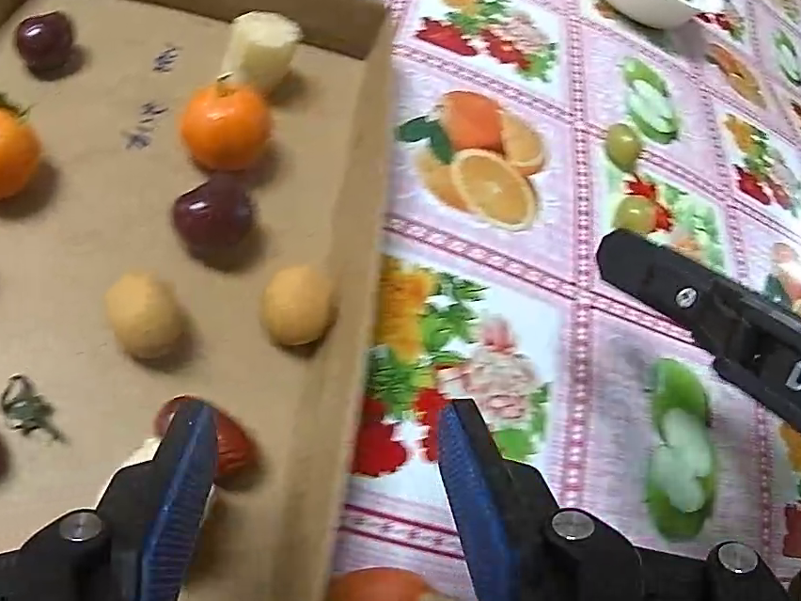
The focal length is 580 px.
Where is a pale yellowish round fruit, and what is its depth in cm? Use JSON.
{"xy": [299, 294], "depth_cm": 18.6}
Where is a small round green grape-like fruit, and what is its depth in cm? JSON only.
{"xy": [623, 141], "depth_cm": 29.1}
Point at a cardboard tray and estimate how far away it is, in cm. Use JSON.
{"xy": [54, 269], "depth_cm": 18.9}
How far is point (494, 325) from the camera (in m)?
0.228
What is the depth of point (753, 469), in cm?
21.3
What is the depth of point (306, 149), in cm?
24.8
